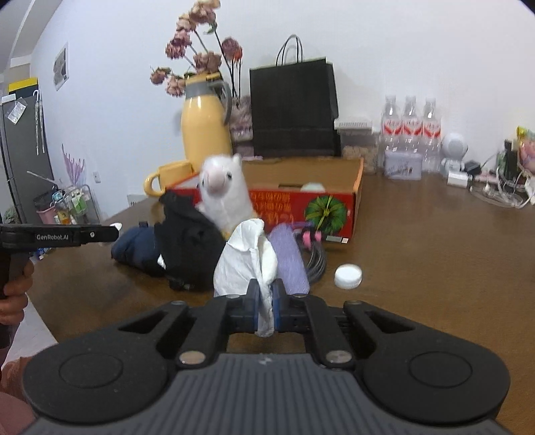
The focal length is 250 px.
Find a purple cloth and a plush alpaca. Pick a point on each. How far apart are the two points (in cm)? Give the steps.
Purple cloth: at (290, 271), depth ≈ 25.3 cm
Plush alpaca: at (225, 204), depth ≈ 24.3 cm
Gap across the image ≈ 9.4 cm
Depth gap = 25.3 - 24.3 = 1.0 cm
Distance = √(gap across the image² + depth gap²) = √(9.4² + 1.0²) = 9.5 cm
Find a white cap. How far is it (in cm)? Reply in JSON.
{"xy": [348, 275], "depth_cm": 25.2}
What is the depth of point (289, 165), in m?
0.55
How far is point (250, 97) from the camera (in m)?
0.70
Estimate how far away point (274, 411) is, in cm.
3.9
